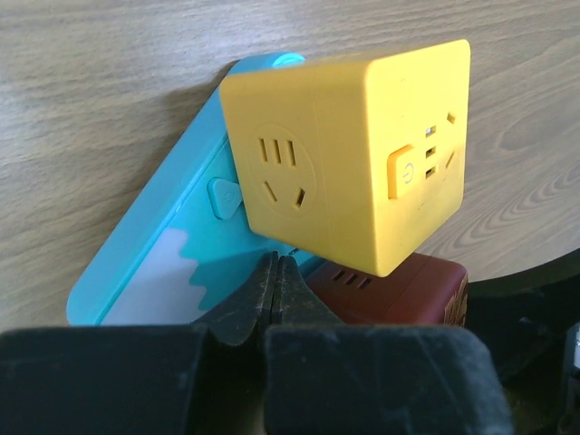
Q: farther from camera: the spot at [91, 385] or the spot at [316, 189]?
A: spot at [316, 189]
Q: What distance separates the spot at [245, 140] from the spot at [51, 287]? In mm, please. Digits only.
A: 106
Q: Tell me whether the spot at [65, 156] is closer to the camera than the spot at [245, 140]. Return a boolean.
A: false
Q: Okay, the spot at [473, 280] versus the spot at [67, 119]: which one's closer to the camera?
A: spot at [67, 119]
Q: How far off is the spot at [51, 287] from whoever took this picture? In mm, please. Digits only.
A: 147
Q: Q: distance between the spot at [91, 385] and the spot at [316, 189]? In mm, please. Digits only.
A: 78
